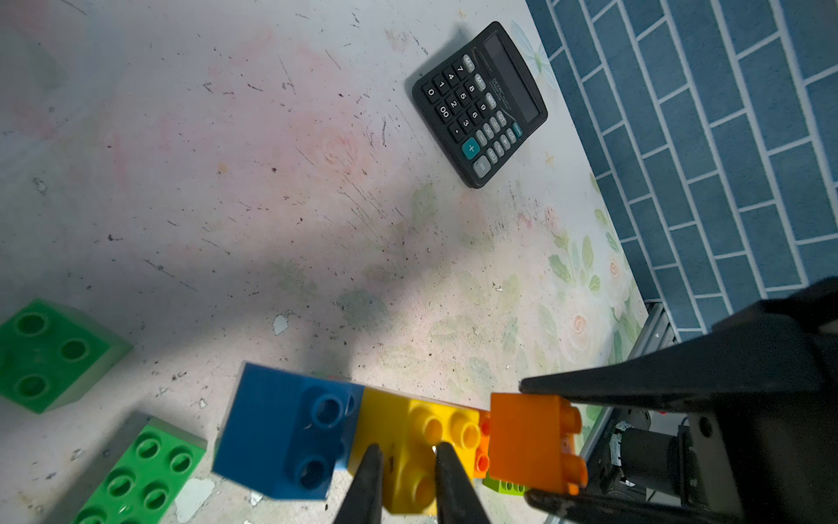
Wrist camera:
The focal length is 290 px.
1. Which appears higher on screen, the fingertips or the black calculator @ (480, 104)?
the black calculator @ (480, 104)
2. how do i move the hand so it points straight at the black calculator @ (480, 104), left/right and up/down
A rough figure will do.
78 mm right, then 105 mm up
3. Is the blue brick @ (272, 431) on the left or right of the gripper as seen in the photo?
left
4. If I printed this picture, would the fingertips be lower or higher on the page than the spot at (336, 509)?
higher
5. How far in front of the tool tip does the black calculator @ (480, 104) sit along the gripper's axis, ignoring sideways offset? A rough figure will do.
approx. 305 mm
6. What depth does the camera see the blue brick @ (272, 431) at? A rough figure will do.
approx. 89 mm
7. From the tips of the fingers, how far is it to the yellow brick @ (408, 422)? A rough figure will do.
approx. 12 mm
